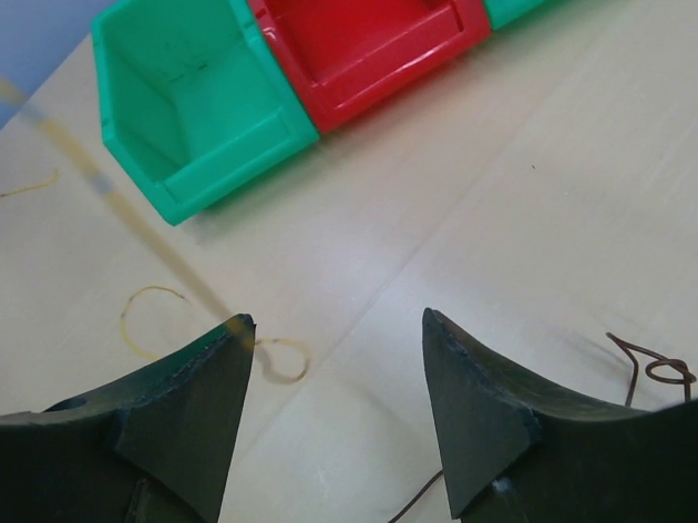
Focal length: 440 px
The Euclidean distance from the surface at (x=401, y=225) to the surface at (x=349, y=286) measures 1.9 in.
From the camera's viewpoint, the closer of the surface at (x=469, y=356) and the surface at (x=401, y=225) is the surface at (x=469, y=356).
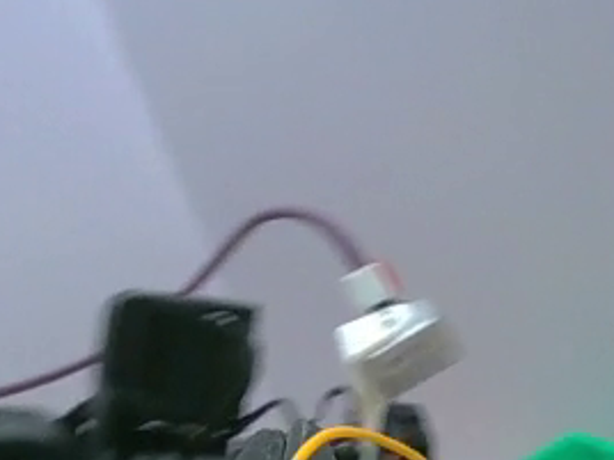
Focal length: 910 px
The Euclidean distance from the surface at (x=53, y=429) to the surface at (x=140, y=200) measures 22.9 in.
From the camera's viewpoint, the closer of the surface at (x=473, y=445) and the surface at (x=53, y=429) is the surface at (x=53, y=429).
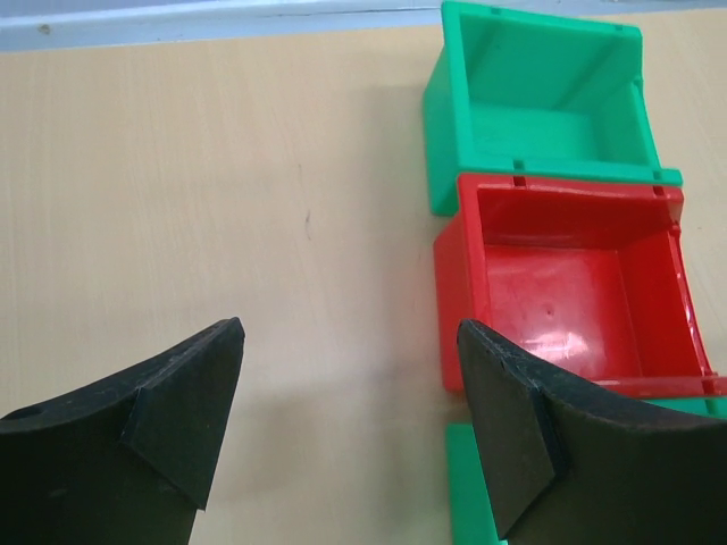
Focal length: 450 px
The Euclidean distance from the surface at (x=514, y=469) to the surface at (x=168, y=182) measures 10.9 in.
From the camera's viewpoint, the closer of the surface at (x=136, y=41) and the surface at (x=454, y=174) is the surface at (x=454, y=174).
